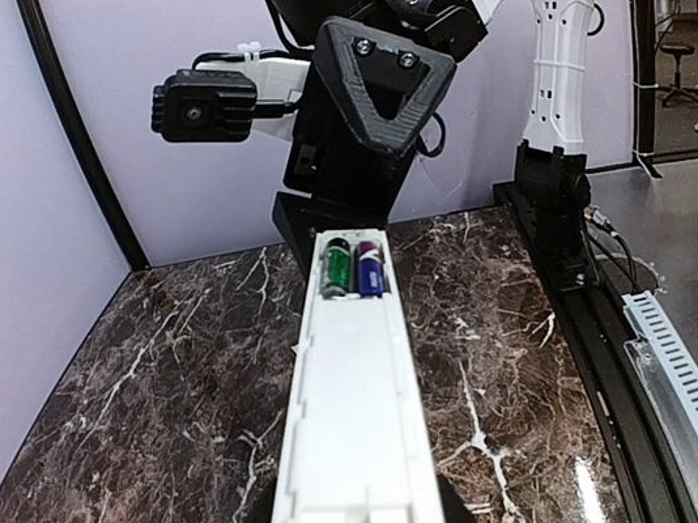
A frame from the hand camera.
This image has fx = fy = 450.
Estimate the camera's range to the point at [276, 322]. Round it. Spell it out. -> fifty-nine centimetres
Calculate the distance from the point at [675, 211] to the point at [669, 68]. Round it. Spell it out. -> three hundred eighty-two centimetres
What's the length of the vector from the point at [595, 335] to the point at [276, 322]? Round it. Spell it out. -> forty centimetres
